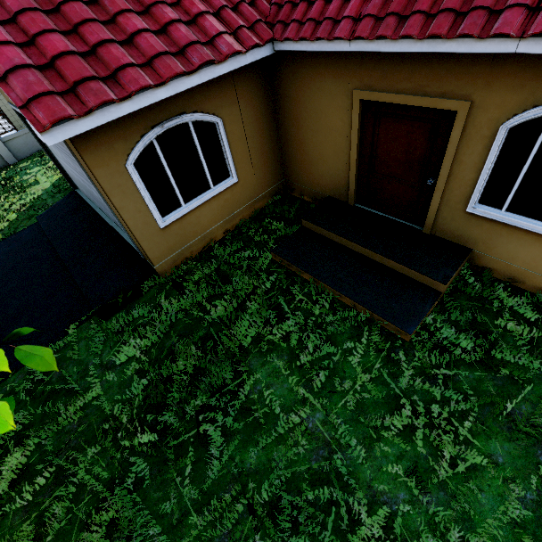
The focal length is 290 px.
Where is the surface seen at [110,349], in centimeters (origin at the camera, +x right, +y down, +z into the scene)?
(-285, 138, 507)

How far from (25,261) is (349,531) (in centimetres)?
905

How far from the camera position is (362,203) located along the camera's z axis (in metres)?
6.08

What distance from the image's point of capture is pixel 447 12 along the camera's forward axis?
10.5 feet

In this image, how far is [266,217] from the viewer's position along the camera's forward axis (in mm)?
7084

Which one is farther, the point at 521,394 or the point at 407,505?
the point at 521,394

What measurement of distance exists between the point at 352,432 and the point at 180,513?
235cm

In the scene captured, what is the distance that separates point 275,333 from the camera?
4866mm

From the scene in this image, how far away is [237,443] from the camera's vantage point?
394 cm

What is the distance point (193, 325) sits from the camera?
207 inches

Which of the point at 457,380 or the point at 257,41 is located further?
the point at 257,41

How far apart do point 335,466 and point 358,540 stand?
70 cm

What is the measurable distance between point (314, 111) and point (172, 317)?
4.75 metres

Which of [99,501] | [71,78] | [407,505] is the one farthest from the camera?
[99,501]

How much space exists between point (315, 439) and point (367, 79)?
529 centimetres

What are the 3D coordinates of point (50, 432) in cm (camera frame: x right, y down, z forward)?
(-325, 238, 422)

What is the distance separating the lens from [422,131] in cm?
438

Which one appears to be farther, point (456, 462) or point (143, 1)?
point (143, 1)

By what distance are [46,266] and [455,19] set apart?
30.0 ft

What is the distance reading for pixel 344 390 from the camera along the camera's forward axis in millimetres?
4068

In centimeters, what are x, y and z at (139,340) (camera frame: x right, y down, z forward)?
(-229, 121, 496)

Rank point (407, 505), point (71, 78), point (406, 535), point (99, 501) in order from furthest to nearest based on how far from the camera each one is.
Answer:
point (99, 501) > point (71, 78) > point (407, 505) > point (406, 535)

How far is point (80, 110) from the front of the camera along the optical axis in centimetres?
350
